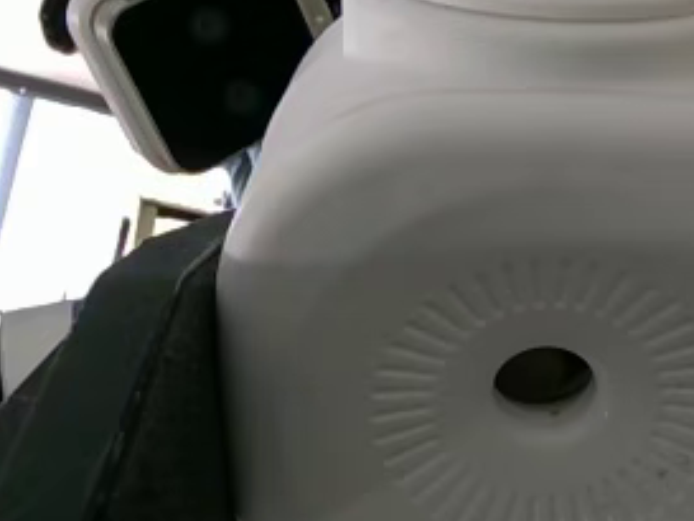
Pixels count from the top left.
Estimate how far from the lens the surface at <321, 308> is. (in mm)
It's 81 mm away.
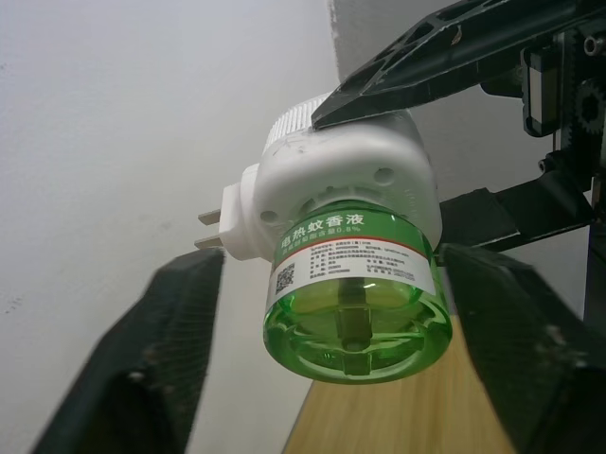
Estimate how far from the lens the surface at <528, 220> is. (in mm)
It's 127 mm away.
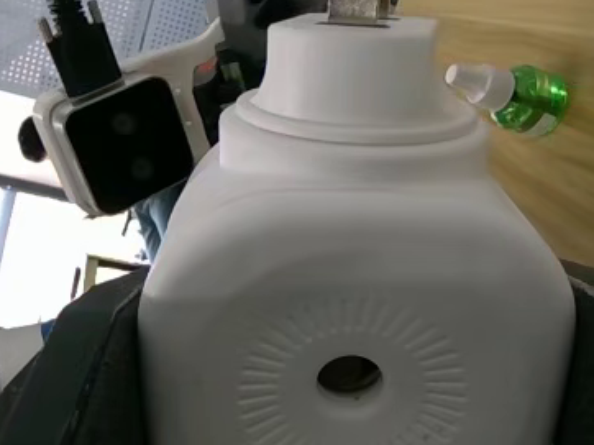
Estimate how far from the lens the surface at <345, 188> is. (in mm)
It's 78 mm away.
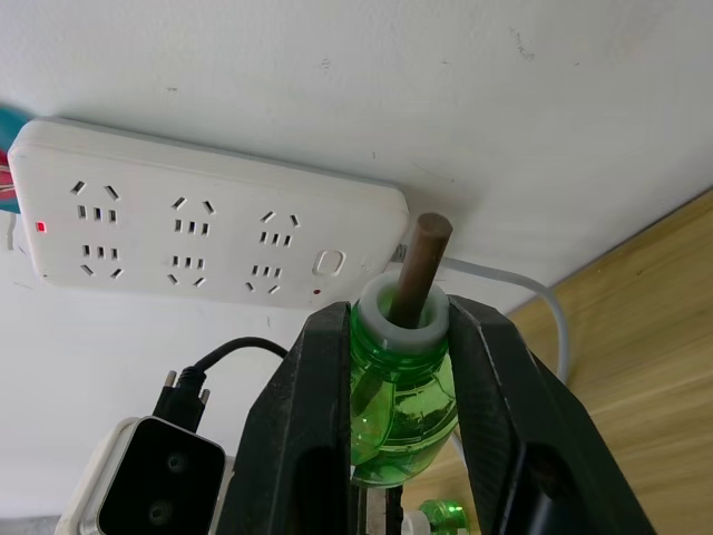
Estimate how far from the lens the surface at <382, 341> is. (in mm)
It's 91 mm away.
